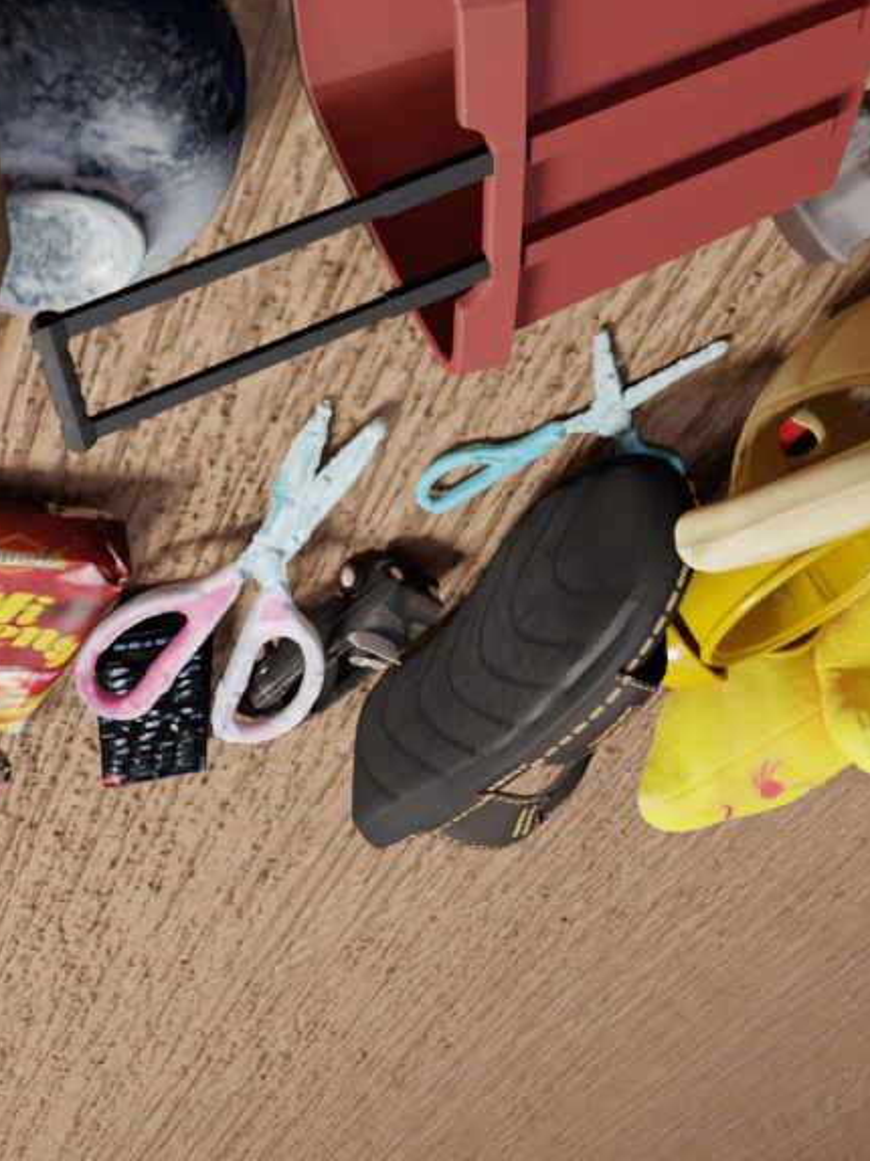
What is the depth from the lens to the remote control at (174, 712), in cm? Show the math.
Edges: (156, 615), (156, 780)
Physical size across the line of sight ≈ 6.8 cm
Size in the image = 780 − 615 = 165 px
Focal length ≈ 1860 px
Distance = focal length × physical size / size in the image = 1860 × 6.8 / 165 = 76.7 cm
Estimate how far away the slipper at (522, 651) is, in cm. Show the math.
Edges: (687, 480), (374, 846)
Physical size across the line of sight ≈ 19.2 cm
Size in the image = √((687 − 374)² + (846 − 480)²) = 482 px
Distance = focal length × physical size / size in the image = 1860 × 19.2 / 482 = 74.1 cm
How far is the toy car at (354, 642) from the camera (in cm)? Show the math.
Edges: (401, 555), (243, 715)
Physical size across the line of sight ≈ 9.0 cm
Size in the image = √((401 − 243)² + (715 − 555)²) = 225 px
Distance = focal length × physical size / size in the image = 1860 × 9.0 / 225 = 74.4 cm
